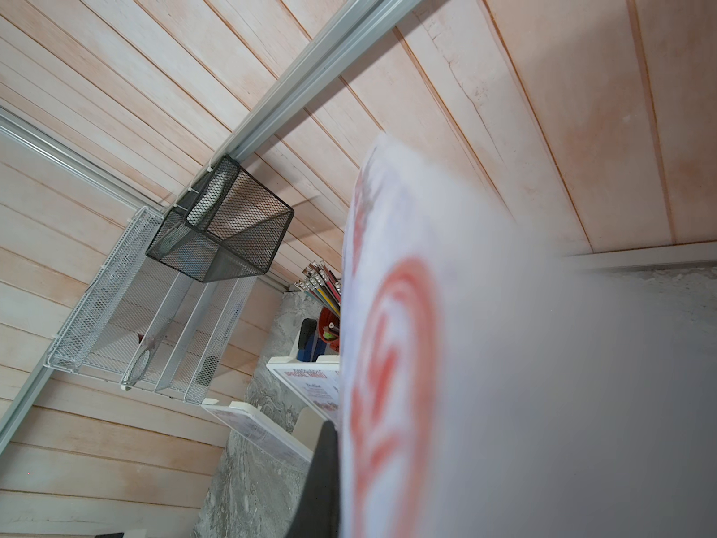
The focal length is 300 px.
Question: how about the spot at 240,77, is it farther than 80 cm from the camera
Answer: no

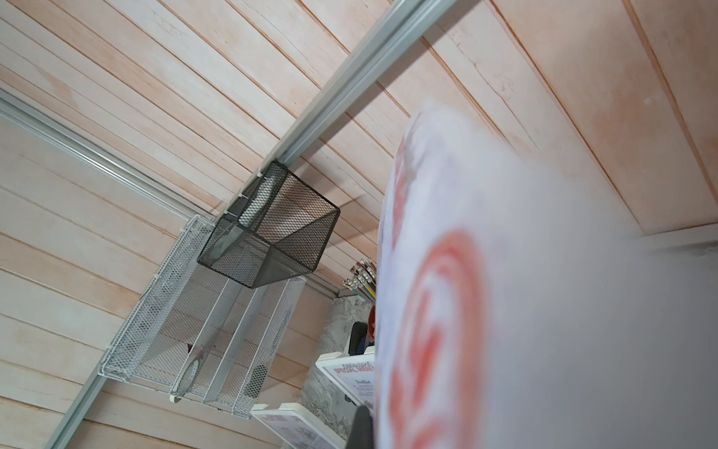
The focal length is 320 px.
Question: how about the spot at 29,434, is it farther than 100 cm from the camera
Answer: no

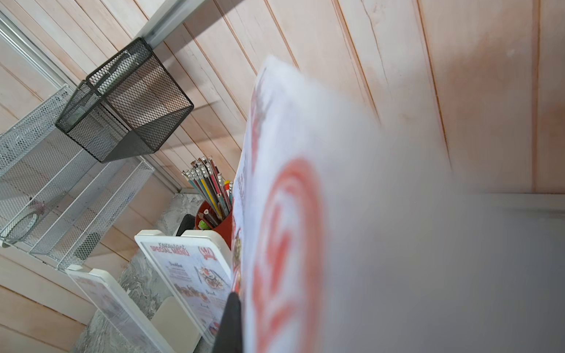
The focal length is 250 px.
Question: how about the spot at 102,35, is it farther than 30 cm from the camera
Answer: yes

